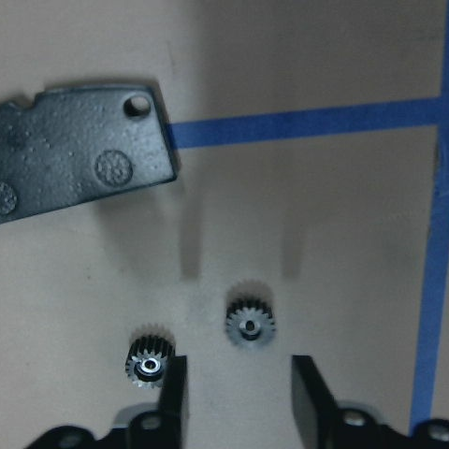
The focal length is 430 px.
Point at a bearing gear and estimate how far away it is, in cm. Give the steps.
Pixel: (150, 353)
Edge pixels: (138, 386), (157, 335)
Size in pixels = sqrt((157 - 138)^2 + (386 - 335)^2) = 54 px
Actual size: about 2.4 cm
Distance = focal length * actual size / size in pixels = 430 * 2.4 / 54 = 19.1 cm
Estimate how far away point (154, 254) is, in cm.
18.2
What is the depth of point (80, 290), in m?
0.188
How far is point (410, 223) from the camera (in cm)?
17.6
